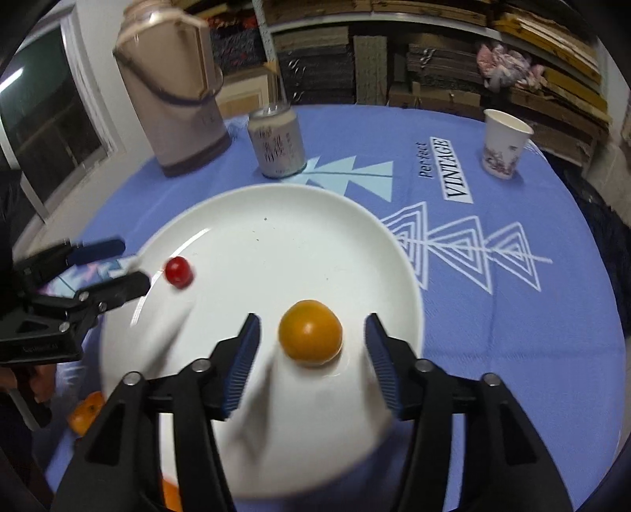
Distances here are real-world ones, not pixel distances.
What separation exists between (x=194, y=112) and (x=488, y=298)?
18.40 inches

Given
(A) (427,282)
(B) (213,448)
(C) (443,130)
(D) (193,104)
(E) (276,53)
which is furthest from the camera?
(E) (276,53)

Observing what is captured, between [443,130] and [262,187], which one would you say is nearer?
[262,187]

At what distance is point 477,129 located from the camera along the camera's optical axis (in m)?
0.341

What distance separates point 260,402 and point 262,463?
0.139 feet

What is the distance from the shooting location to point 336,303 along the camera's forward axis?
17.1cm

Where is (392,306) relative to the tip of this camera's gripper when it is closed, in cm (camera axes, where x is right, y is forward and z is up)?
(5.0, 1.8, 0.6)

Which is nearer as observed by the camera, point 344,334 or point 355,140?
point 344,334

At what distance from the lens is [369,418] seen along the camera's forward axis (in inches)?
4.12

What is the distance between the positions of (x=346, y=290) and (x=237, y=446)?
13.5 centimetres

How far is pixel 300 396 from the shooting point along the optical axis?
0.440 feet

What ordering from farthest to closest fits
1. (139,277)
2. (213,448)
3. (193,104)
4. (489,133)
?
1. (193,104)
2. (489,133)
3. (139,277)
4. (213,448)

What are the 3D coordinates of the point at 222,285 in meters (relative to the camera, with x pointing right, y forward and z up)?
(-0.077, 0.198, -0.023)

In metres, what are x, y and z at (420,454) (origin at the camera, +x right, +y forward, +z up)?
(0.026, 0.040, -0.047)

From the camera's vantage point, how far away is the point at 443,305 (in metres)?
0.162

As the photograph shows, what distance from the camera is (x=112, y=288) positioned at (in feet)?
0.351

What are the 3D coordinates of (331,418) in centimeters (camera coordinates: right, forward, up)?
(1.1, 12.0, -9.4)

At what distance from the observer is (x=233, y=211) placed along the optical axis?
9.21 inches

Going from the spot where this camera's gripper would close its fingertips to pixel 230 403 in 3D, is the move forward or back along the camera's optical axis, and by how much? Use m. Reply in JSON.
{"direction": "back", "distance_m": 0.064}

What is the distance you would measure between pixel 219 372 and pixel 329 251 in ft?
0.465

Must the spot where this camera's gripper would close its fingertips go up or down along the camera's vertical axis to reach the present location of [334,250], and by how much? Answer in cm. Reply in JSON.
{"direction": "up", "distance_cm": 4.4}

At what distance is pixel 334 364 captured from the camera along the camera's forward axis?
145mm

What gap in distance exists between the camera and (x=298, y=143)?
0.281 m

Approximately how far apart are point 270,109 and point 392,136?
0.199 metres

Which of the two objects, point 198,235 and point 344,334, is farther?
point 198,235

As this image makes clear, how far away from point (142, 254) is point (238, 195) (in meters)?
0.117

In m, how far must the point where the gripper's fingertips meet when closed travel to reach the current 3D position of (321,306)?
0.014
